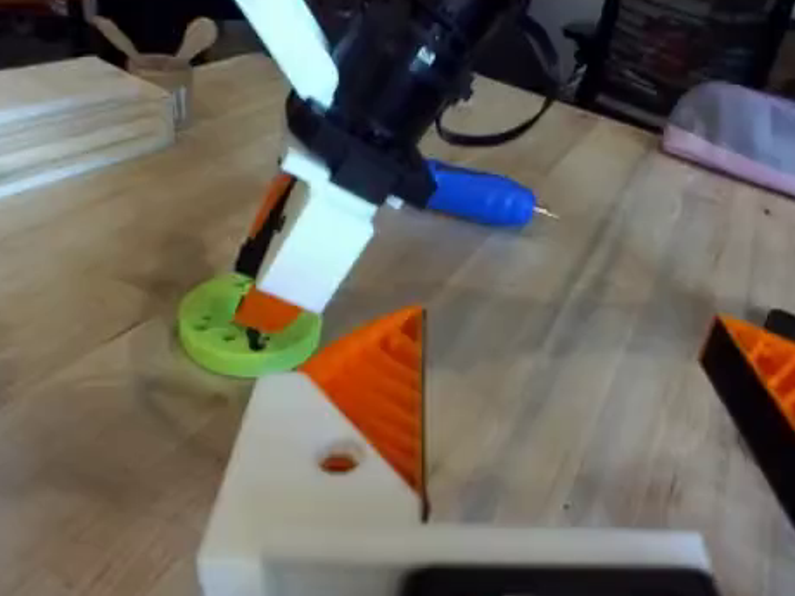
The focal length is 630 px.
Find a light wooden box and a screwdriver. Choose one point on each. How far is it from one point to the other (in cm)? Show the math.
Light wooden box: at (33, 116), depth ≈ 50.6 cm
Screwdriver: at (472, 192), depth ≈ 56.3 cm
Difference in the image plane ≈ 36.2 cm
Depth difference = 56.3 - 50.6 = 5.7 cm
Straight-line distance = √(difference in the image plane² + depth difference²) = √(36.2² + 5.7²) = 36.6 cm
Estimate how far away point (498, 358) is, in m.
0.440
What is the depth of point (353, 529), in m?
0.091
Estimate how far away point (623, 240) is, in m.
0.616
